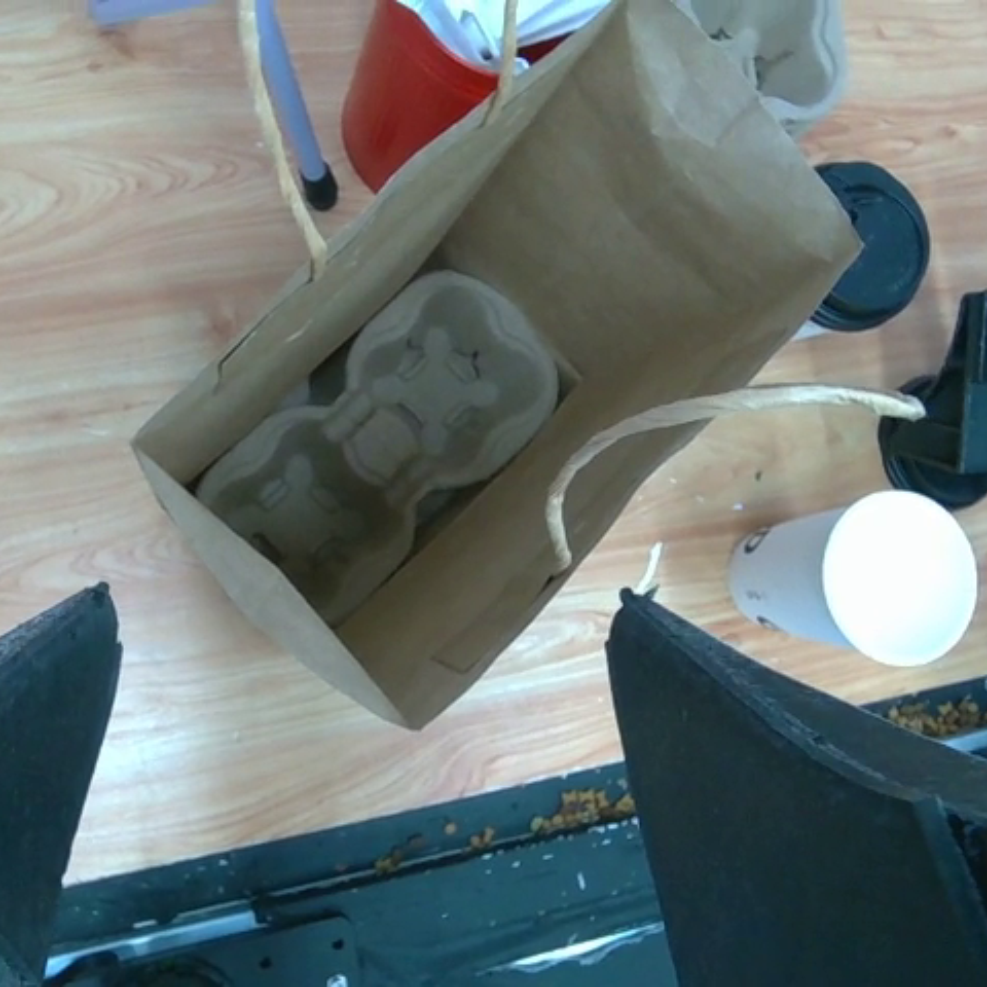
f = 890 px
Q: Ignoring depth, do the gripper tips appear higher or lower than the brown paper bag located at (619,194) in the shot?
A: In the shot, the gripper tips appear lower than the brown paper bag located at (619,194).
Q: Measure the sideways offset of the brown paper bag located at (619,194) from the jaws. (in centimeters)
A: Around 9.7 centimeters right.
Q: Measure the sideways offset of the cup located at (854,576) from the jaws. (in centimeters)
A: Around 24.4 centimeters right.
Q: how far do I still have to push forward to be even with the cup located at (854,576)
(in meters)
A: 0.171 meters along the approach axis.
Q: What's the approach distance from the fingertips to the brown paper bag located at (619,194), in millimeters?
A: The brown paper bag located at (619,194): 231 millimeters.
